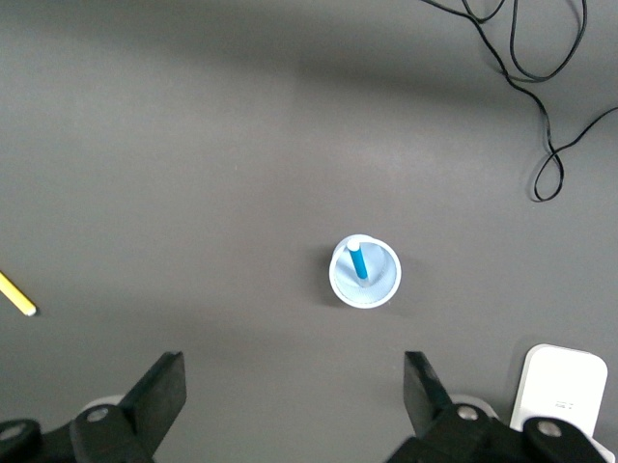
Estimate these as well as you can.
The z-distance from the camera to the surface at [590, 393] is 568 mm.
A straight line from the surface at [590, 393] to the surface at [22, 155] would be 942 mm long.
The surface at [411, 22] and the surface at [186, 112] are 358 mm apart.
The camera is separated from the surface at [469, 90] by 549 mm.
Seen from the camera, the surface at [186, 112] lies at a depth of 557 mm.
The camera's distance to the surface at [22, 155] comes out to 565 mm.
